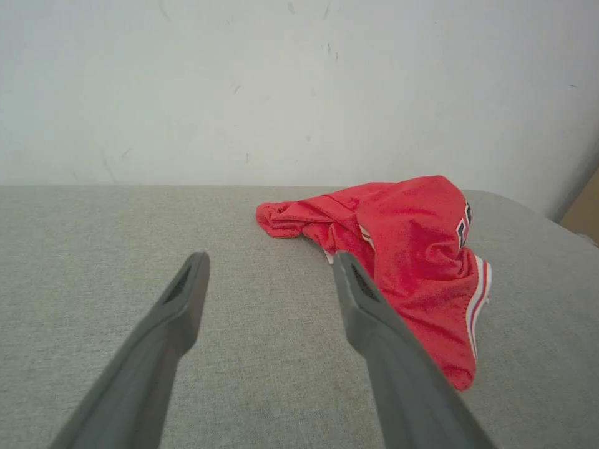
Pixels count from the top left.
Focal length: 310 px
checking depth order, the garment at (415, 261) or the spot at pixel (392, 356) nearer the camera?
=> the spot at pixel (392, 356)
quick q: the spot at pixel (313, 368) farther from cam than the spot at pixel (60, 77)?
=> no
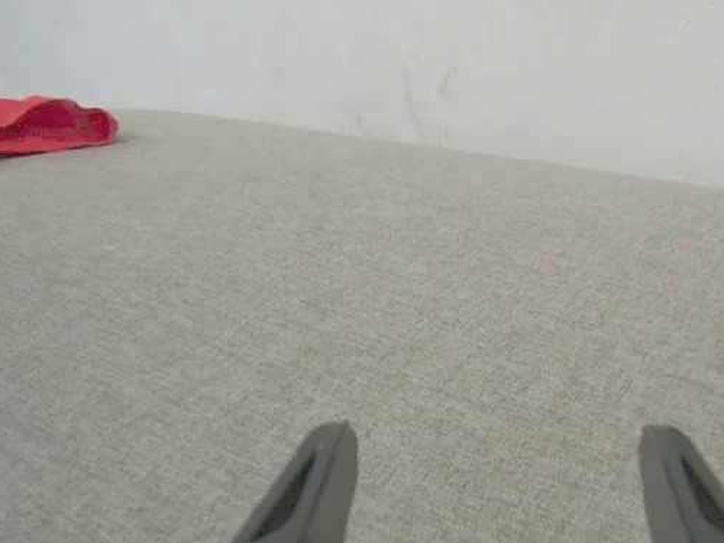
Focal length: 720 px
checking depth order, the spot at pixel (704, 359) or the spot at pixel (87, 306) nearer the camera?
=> the spot at pixel (704, 359)
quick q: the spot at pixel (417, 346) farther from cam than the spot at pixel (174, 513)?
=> yes
